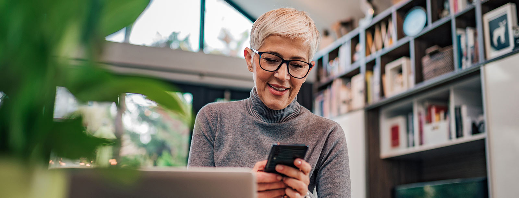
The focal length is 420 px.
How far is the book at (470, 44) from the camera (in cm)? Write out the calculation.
Edges: (469, 26), (469, 66)
Physical span ≈ 23.3 cm
Apparent span = 66 - 26 = 40 px
Distance from the camera = focal length × physical span / apparent span = 420 × 23.3 / 40 = 244.7 cm
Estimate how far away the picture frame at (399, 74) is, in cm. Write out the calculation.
Edges: (397, 59), (397, 94)
Physical span ≈ 26.5 cm
Apparent span = 94 - 59 = 35 px
Distance from the camera = focal length × physical span / apparent span = 420 × 26.5 / 35 = 318.0 cm
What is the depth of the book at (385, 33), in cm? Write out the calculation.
Edges: (382, 21), (385, 47)
Physical span ≈ 21.2 cm
Apparent span = √((385 - 382)² + (47 - 21)²) = 26 px
Distance from the camera = focal length × physical span / apparent span = 420 × 21.2 / 26 = 342.5 cm
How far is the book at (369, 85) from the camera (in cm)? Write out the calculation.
Edges: (369, 70), (368, 103)
Physical span ≈ 28.0 cm
Apparent span = √((369 - 368)² + (103 - 70)²) = 33 px
Distance from the camera = focal length × physical span / apparent span = 420 × 28.0 / 33 = 356.4 cm
